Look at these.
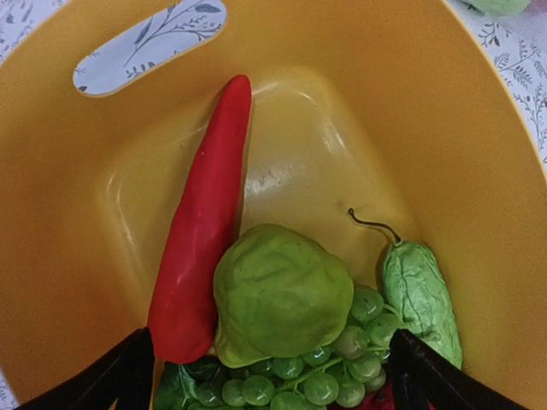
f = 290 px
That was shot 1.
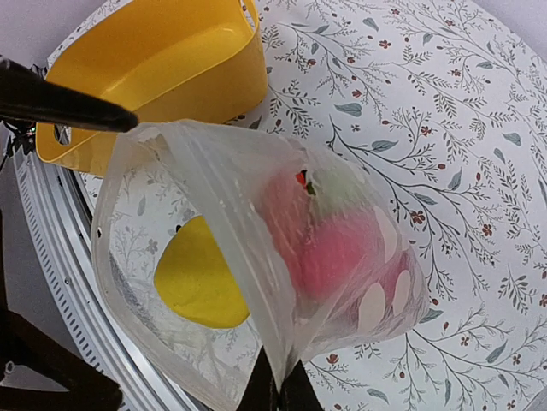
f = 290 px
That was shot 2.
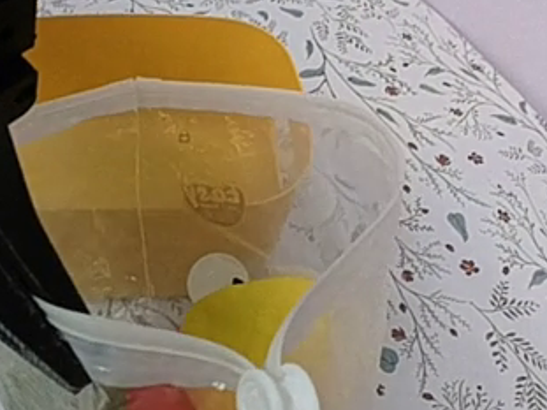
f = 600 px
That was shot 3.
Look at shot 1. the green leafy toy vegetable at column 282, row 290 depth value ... 111 millimetres
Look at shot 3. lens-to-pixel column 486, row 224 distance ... 524 millimetres
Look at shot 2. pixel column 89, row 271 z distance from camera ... 351 millimetres
